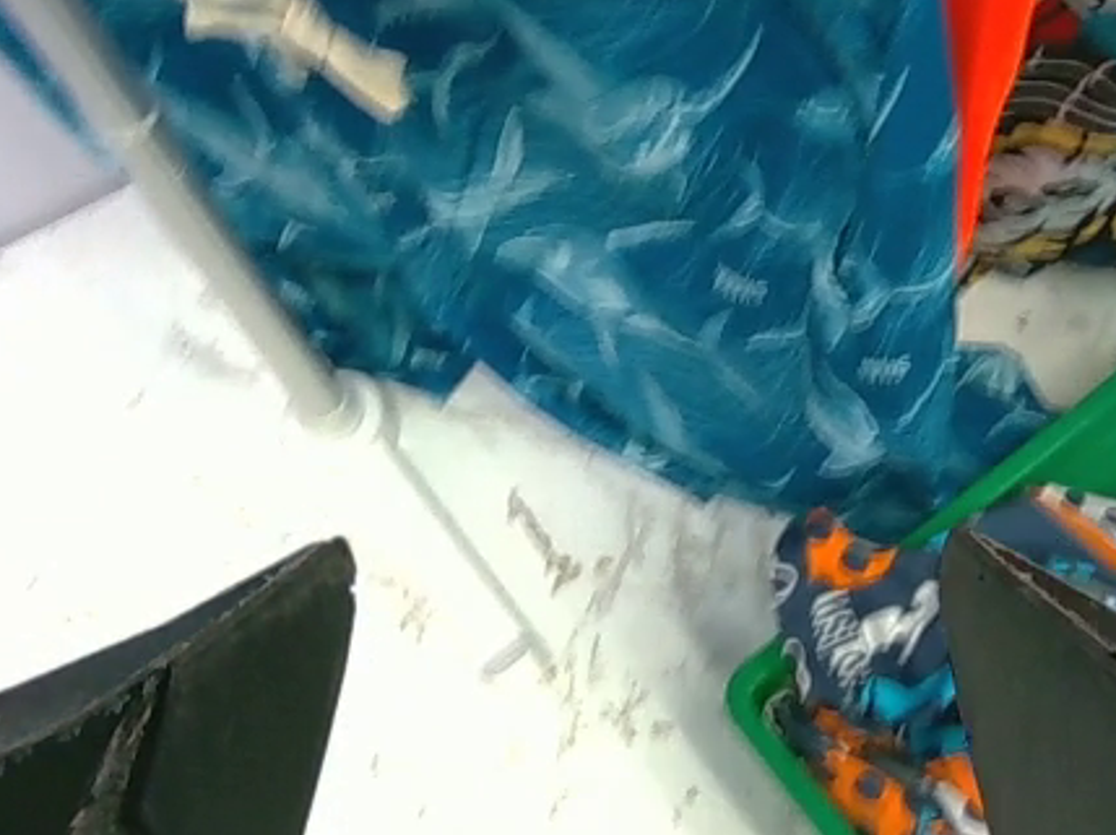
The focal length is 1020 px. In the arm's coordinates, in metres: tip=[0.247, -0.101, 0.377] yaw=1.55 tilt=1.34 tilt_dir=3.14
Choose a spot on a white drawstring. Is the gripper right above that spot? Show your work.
White drawstring: pixel (271, 14)
Going straight down, the gripper lands at: (731, 816)
Error right in the image ≈ -0.125 m
Error up in the image ≈ 0.207 m
Image right, in the arm's axes = (cos(yaw), sin(yaw)) = (cos(1.55), sin(1.55)) = (0.021, 1.000)
Image up, in the arm's axes = (-sin(yaw), cos(yaw)) = (-1.000, 0.021)
Move = error right × image right + error up × image up = -0.125 × (0.021, 1.000) + 0.207 × (-1.000, 0.021) = (-0.210, -0.121) m
New position = tip + move = (0.247, -0.101) + (-0.210, -0.121) = (0.037, -0.222) m
Distance to move = √((-0.210)² + (-0.121)²) = 0.242 m
Lined up (within 0.02 m)? 0.242 ≥ 0.02, so no
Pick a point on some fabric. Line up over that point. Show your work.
Fabric: pixel (1099, 178)
Going straight down, the gripper lands at: (731, 816)
Error right in the image ≈ 0.176 m
Error up in the image ≈ 0.245 m
Image right, in the arm's axes = (cos(yaw), sin(yaw)) = (cos(1.55), sin(1.55)) = (0.021, 1.000)
Image up, in the arm's axes = (-sin(yaw), cos(yaw)) = (-1.000, 0.021)
Move = error right × image right + error up × image up = 0.176 × (0.021, 1.000) + 0.245 × (-1.000, 0.021) = (-0.241, 0.181) m
New position = tip + move = (0.247, -0.101) + (-0.241, 0.181) = (0.006, 0.080) m
Distance to move = √((-0.241)² + 0.181²) = 0.301 m
Lined up before moving (within 0.02 m)? 0.301 ≥ 0.02, so no
